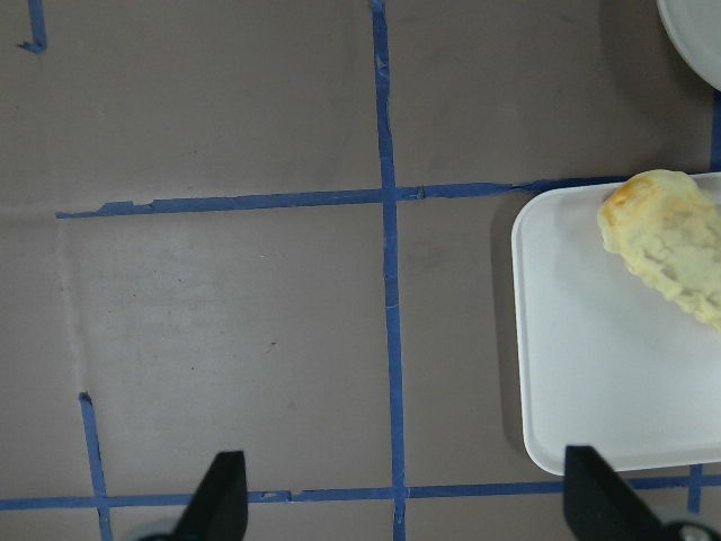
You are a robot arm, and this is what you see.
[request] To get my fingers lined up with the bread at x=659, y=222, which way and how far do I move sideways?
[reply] 7.1 inches to the right.
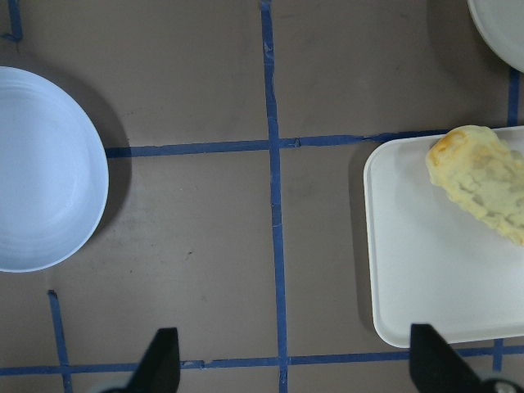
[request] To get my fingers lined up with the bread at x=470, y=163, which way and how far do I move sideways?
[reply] 6.8 inches to the right.
